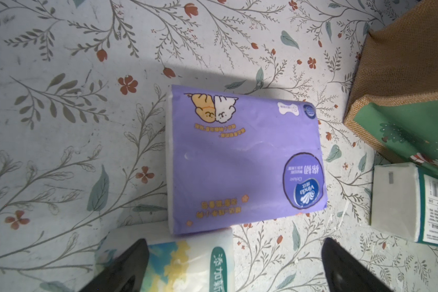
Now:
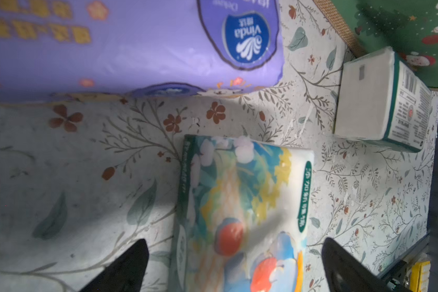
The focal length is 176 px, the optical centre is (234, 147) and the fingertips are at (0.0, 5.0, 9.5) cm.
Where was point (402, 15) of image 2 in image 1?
[418, 137]
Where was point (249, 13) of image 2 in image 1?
[308, 180]
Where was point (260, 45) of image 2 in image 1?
[313, 195]
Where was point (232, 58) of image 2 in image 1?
[298, 204]
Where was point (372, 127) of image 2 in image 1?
[405, 229]
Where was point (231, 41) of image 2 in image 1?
[298, 196]
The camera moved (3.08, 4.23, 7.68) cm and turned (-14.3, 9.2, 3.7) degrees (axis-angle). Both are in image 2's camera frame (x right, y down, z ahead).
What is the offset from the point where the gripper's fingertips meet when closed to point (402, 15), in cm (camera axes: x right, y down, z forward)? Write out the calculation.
In image 1: (418, 137)
Lens distortion: small, but non-square pixels can throw off triangulation
Estimated depth ≈ 18.5 cm
Right of the camera ≈ 17.8 cm
Down from the camera ≈ -13.1 cm
From the fingertips = (right, down, depth) - fingertips = (17.8, -13.1, 18.5) - (0.0, 5.0, 9.5) = (17.8, -18.1, 9.0) cm
Is that point where the fingertips would close? no
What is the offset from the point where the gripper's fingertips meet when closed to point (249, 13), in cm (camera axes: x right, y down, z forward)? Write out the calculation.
In image 1: (308, 180)
Lens distortion: small, but non-square pixels can throw off triangulation
Estimated depth ≈ 8.2 cm
Right of the camera ≈ 0.7 cm
Down from the camera ≈ -5.9 cm
From the fingertips = (right, down, depth) - fingertips = (0.7, -5.9, 8.2) - (0.0, 5.0, 9.5) = (0.7, -10.9, -1.3) cm
Is that point where the fingertips would close? no
